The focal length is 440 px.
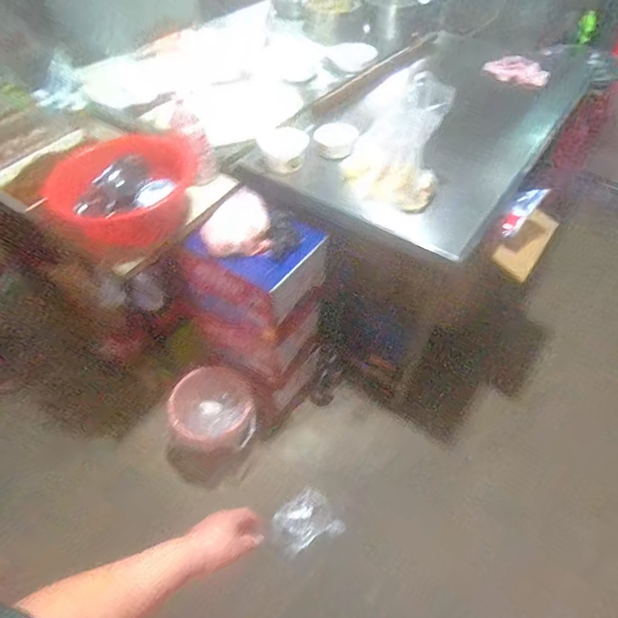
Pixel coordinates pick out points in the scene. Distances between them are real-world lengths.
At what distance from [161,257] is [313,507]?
2.841 ft

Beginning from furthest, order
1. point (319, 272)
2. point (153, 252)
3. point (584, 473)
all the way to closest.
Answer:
point (584, 473) > point (319, 272) > point (153, 252)

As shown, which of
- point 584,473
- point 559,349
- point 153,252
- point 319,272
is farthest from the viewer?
point 559,349

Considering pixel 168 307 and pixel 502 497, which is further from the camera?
pixel 502 497

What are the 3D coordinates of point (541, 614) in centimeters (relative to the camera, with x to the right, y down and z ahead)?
(63.0, 82.7, 118.9)

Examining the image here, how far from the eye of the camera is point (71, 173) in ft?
3.369

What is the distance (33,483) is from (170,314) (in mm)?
548

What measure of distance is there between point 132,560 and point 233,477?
941mm

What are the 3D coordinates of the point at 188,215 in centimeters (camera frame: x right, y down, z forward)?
(-29.1, -22.5, 105.6)

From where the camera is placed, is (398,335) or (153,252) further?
(398,335)

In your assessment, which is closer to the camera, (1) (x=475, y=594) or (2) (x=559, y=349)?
(1) (x=475, y=594)

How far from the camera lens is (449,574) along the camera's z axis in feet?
4.359

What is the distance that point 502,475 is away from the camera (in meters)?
1.492

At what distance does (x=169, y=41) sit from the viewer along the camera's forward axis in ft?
5.314

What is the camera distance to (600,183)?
2227mm

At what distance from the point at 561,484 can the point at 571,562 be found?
0.227m

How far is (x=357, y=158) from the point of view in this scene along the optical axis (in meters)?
1.076

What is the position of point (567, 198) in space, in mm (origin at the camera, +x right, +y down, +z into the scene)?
(1315, -564, 2234)

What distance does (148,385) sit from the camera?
4.249 ft

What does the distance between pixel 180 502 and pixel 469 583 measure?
89.1 cm

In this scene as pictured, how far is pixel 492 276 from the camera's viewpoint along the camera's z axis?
151.0 cm

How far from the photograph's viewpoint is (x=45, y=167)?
1127 mm

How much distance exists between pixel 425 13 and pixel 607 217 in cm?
131.3
